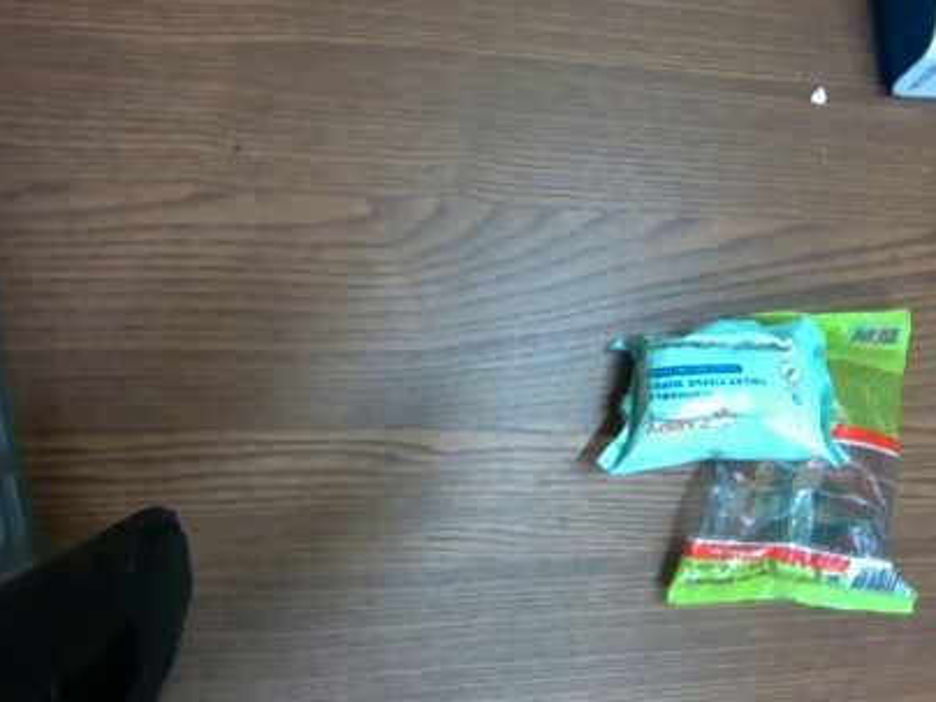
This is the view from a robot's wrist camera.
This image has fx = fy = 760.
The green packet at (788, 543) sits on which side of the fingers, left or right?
Right.

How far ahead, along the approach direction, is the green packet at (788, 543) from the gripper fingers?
23.4 cm.

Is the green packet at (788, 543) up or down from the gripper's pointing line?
Down.

